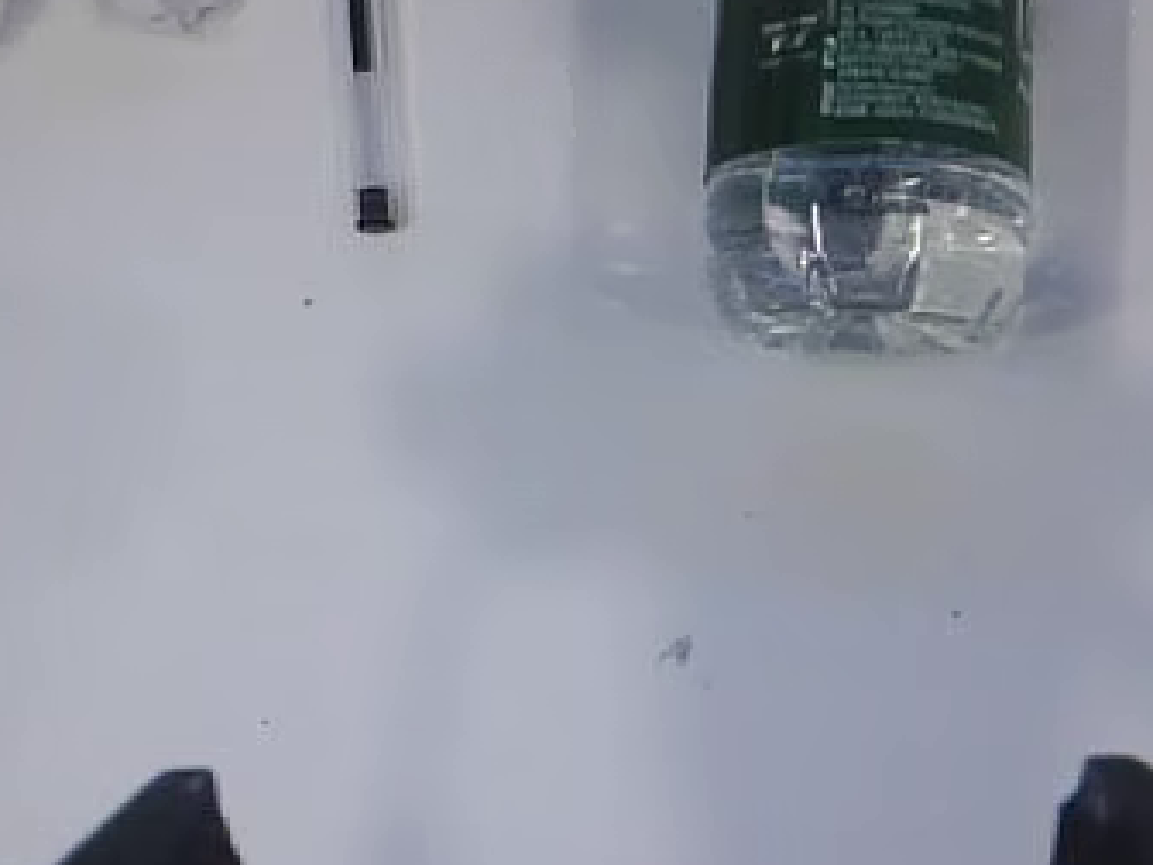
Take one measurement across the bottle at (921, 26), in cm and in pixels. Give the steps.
Physical size ≈ 5.7 cm
Edge pixels: (715, 17), (1034, 31)
Apparent size = √((1034 - 715)² + (31 - 17)²) = 319 px
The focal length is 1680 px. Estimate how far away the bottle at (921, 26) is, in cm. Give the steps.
Distance from the camera = focal length × physical size / apparent size = 1680 × 5.7 / 319 = 30.0 cm
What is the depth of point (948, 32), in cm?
29.1
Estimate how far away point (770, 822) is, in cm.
33.7
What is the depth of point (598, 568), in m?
0.352
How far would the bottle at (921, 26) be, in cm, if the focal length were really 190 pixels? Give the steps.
Distance from the camera = focal length × physical size / apparent size = 190 × 5.7 / 319 = 3.4 cm
